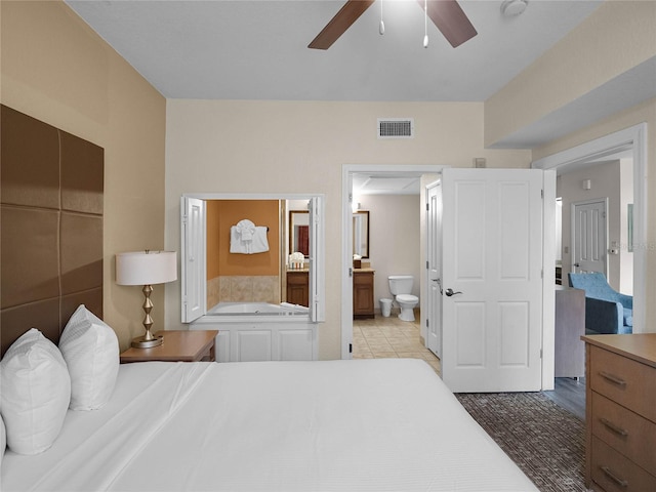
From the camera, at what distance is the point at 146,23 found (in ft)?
7.20

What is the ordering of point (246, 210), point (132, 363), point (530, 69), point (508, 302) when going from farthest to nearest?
1. point (246, 210)
2. point (508, 302)
3. point (530, 69)
4. point (132, 363)

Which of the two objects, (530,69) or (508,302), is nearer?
(530,69)

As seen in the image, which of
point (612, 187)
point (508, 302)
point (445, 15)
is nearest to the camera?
point (445, 15)

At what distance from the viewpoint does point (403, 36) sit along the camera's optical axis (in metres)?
2.30

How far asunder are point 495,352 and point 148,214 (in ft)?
10.9

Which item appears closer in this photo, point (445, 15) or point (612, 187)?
point (445, 15)

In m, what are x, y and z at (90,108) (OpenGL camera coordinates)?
(-1.48, 0.86, -2.21)

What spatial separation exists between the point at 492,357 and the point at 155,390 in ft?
9.27

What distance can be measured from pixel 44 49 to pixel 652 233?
361 cm

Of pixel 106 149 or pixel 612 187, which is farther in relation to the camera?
pixel 612 187

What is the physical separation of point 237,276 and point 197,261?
65cm

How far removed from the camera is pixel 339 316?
11.2 feet

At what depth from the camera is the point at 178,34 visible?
2303mm

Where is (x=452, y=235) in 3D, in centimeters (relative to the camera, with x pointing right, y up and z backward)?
(114, 10, -323)

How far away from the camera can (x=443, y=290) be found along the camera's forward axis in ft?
10.6

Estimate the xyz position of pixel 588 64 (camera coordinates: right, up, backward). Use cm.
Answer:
(158, 110, -214)

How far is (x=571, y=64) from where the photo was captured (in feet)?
7.51

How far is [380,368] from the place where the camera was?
2.02m

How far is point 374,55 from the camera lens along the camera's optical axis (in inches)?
101

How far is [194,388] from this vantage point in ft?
5.72

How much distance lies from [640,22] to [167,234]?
3611 millimetres

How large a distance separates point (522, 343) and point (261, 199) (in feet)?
9.10
